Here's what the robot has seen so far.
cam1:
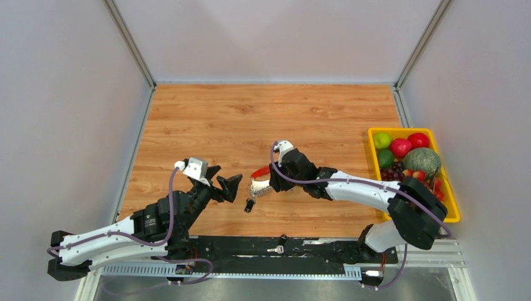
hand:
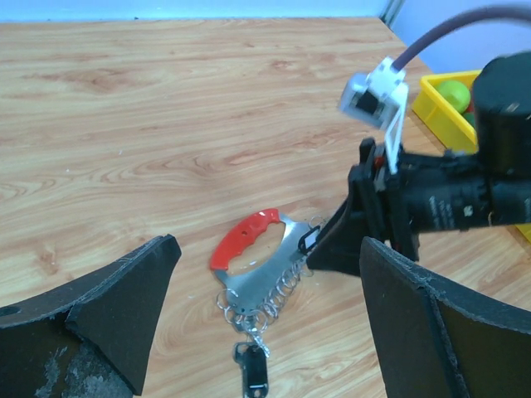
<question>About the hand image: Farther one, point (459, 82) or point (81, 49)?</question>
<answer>point (459, 82)</answer>
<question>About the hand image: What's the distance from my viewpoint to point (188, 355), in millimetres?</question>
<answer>337 millimeters</answer>
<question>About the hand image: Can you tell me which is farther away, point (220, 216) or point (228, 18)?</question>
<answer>point (228, 18)</answer>
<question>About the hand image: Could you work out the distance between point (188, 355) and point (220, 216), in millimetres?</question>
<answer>161 millimeters</answer>
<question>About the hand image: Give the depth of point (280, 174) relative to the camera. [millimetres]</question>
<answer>498 millimeters</answer>
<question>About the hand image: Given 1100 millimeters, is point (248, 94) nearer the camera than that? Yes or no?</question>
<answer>yes</answer>
